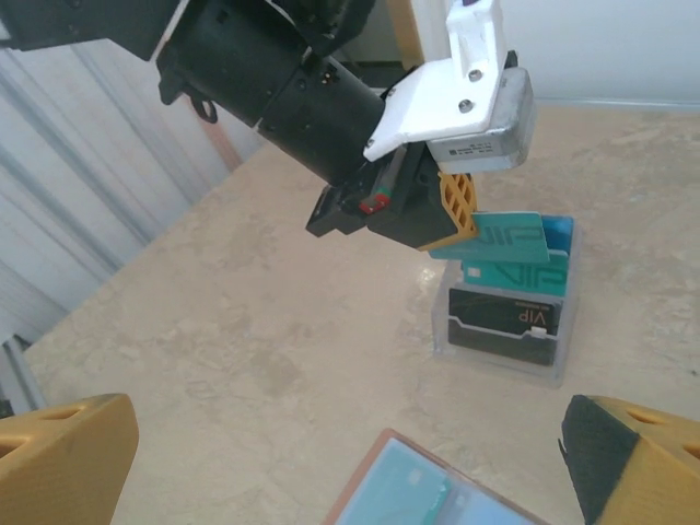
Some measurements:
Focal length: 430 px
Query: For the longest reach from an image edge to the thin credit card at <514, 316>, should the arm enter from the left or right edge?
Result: left
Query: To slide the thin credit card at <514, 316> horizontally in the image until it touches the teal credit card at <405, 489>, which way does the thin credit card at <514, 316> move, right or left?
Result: left
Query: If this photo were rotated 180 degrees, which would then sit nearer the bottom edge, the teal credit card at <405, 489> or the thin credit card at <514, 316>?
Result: the thin credit card
